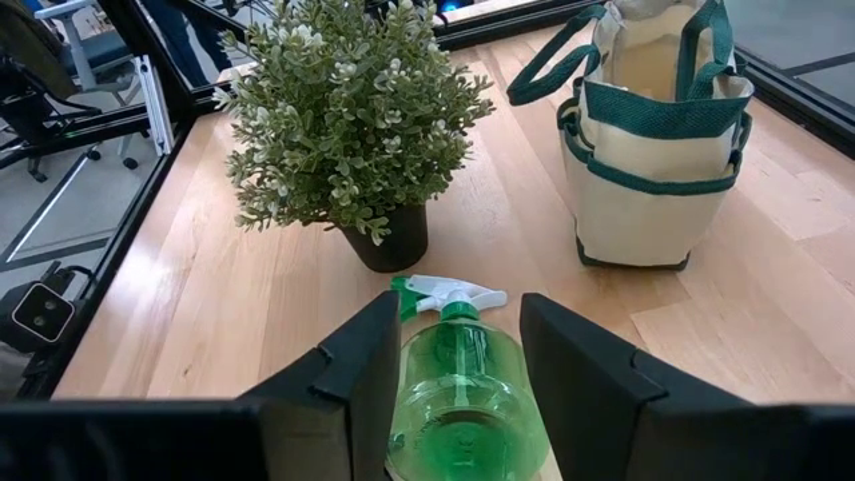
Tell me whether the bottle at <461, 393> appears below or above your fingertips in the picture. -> below
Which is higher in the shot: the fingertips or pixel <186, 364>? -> the fingertips
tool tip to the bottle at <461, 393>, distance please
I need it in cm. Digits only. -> 10.9
